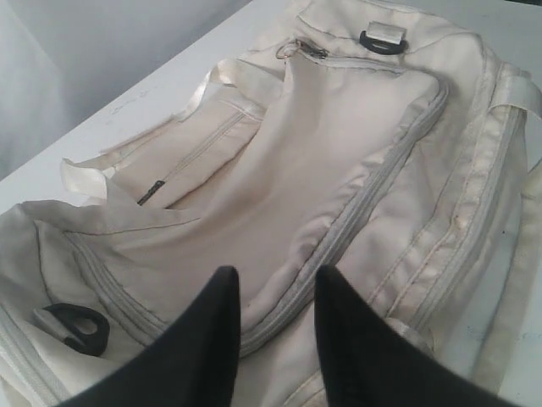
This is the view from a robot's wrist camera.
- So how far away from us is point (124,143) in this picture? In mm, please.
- About 583mm
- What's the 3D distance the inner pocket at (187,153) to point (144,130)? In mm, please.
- About 123mm
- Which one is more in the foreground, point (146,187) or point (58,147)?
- Point (146,187)
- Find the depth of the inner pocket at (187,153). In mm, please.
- About 509mm
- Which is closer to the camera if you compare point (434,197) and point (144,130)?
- Point (434,197)
